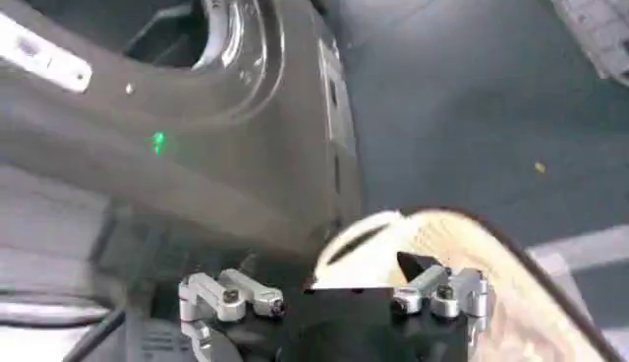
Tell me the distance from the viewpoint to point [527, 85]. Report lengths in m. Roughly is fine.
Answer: 0.54 metres
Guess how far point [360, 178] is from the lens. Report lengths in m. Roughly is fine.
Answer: 0.67 metres
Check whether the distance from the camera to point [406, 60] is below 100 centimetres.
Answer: yes
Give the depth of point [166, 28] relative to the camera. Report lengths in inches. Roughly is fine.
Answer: 25 inches
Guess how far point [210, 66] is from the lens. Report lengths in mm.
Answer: 430 millimetres
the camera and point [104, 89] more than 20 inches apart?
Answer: no
